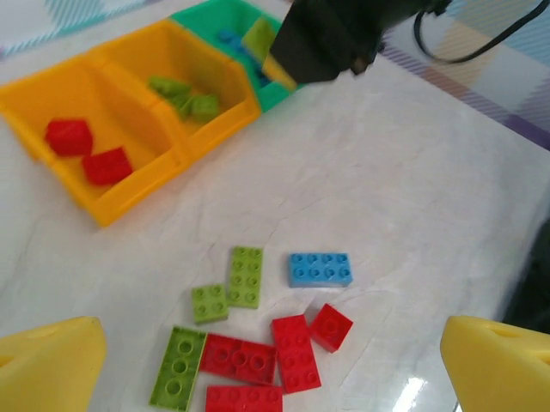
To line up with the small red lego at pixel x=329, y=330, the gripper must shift right.
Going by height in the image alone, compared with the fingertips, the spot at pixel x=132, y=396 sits lower.
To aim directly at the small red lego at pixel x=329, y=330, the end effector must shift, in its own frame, down.
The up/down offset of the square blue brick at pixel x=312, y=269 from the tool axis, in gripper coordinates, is 13.5 cm down.
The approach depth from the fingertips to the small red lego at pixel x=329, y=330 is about 16.5 cm.
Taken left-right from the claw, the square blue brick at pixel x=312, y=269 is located 4.3 cm to the right.
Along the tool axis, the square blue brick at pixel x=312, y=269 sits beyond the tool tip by 21.1 cm.
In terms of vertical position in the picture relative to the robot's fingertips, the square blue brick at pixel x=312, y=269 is further up.
